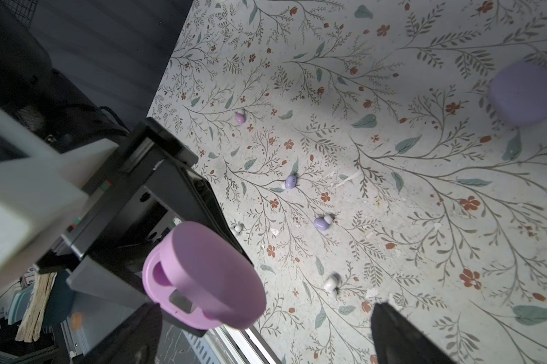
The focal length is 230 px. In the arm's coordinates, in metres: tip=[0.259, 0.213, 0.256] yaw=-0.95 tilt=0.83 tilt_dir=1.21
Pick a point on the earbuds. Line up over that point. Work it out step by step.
Earbuds: pixel (321, 223)
Going straight down, the gripper lands at: (367, 262)
Gap right in the image ≈ -0.055 m
Gap up in the image ≈ 0.048 m
Image right, in the arm's axes = (cos(yaw), sin(yaw)) = (cos(-0.95), sin(-0.95)) = (0.582, -0.813)
Image up, in the arm's axes = (-sin(yaw), cos(yaw)) = (0.813, 0.582)
Move = gap right × image right + gap up × image up = -0.055 × (0.582, -0.813) + 0.048 × (0.813, 0.582) = (0.007, 0.073) m
Goal = tip + move = (0.259, 0.213) + (0.007, 0.073) = (0.266, 0.286) m
Length of the move = √(0.007² + 0.073²) = 0.073 m
Already lined up (within 0.02 m)? 0.073 ≥ 0.02, so no
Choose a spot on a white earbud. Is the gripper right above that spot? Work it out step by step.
White earbud: pixel (331, 284)
Going straight down, the gripper lands at: (367, 262)
Gap right in the image ≈ -0.045 m
Gap up in the image ≈ -0.028 m
Image right, in the arm's axes = (cos(yaw), sin(yaw)) = (cos(-0.95), sin(-0.95)) = (0.582, -0.813)
Image up, in the arm's axes = (-sin(yaw), cos(yaw)) = (0.813, 0.582)
Move = gap right × image right + gap up × image up = -0.045 × (0.582, -0.813) + (-0.028) × (0.813, 0.582) = (-0.049, 0.020) m
Goal = tip + move = (0.259, 0.213) + (-0.049, 0.020) = (0.210, 0.233) m
Length of the move = √((-0.049)² + 0.020²) = 0.053 m
Lined up (within 0.02 m)? 0.053 ≥ 0.02, so no
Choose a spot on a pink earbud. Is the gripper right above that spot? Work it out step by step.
Pink earbud: pixel (240, 117)
Going straight down, the gripper lands at: (367, 262)
Gap right in the image ≈ -0.208 m
Gap up in the image ≈ 0.239 m
Image right, in the arm's axes = (cos(yaw), sin(yaw)) = (cos(-0.95), sin(-0.95)) = (0.582, -0.813)
Image up, in the arm's axes = (-sin(yaw), cos(yaw)) = (0.813, 0.582)
Move = gap right × image right + gap up × image up = -0.208 × (0.582, -0.813) + 0.239 × (0.813, 0.582) = (0.073, 0.308) m
Goal = tip + move = (0.259, 0.213) + (0.073, 0.308) = (0.332, 0.521) m
Length of the move = √(0.073² + 0.308²) = 0.317 m
Lined up (within 0.02 m)? 0.317 ≥ 0.02, so no
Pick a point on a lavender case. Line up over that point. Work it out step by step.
Lavender case: pixel (525, 92)
Going straight down, the gripper lands at: (367, 262)
Gap right in the image ≈ 0.158 m
Gap up in the image ≈ 0.160 m
Image right, in the arm's axes = (cos(yaw), sin(yaw)) = (cos(-0.95), sin(-0.95)) = (0.582, -0.813)
Image up, in the arm's axes = (-sin(yaw), cos(yaw)) = (0.813, 0.582)
Move = gap right × image right + gap up × image up = 0.158 × (0.582, -0.813) + 0.160 × (0.813, 0.582) = (0.222, -0.035) m
Goal = tip + move = (0.259, 0.213) + (0.222, -0.035) = (0.481, 0.178) m
Length of the move = √(0.222² + (-0.035)²) = 0.225 m
Already lined up (within 0.02 m)? 0.225 ≥ 0.02, so no
